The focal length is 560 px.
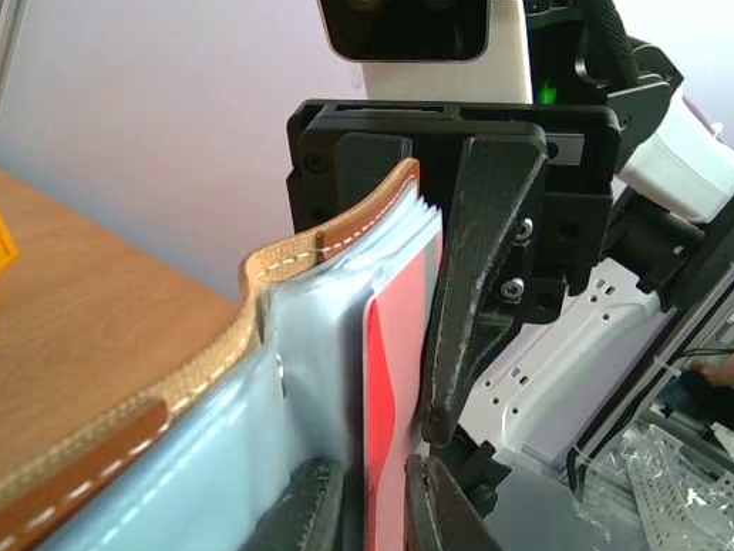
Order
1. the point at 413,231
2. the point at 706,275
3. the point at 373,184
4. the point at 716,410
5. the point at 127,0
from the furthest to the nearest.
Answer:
the point at 716,410 > the point at 127,0 > the point at 706,275 > the point at 373,184 > the point at 413,231

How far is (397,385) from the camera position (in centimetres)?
10.1

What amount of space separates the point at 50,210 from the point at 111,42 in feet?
0.791

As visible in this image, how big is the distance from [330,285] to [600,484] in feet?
2.813

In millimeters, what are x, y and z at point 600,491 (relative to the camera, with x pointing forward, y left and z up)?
(807, -345, -319)

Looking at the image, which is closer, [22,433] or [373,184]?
[373,184]

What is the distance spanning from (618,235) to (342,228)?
42.3 cm

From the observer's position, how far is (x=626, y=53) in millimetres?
238

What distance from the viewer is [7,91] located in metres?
0.792

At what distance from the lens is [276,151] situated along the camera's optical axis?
0.752 meters

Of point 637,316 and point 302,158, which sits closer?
point 302,158

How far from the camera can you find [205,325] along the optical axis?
0.705 m

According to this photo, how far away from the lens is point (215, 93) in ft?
2.442

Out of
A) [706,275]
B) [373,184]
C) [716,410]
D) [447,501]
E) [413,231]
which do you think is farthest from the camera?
[716,410]

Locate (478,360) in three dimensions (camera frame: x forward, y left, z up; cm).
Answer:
(14.3, -2.9, -2.2)

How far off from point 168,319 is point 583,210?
1.960 feet

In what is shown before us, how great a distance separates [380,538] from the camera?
0.334 feet

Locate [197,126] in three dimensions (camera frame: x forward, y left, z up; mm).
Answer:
(760, 231, 203)

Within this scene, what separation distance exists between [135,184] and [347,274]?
790 mm

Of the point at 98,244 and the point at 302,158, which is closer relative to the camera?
the point at 302,158

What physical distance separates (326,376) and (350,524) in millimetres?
28

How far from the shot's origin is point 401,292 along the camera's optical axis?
0.335 ft

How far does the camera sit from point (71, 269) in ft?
2.189
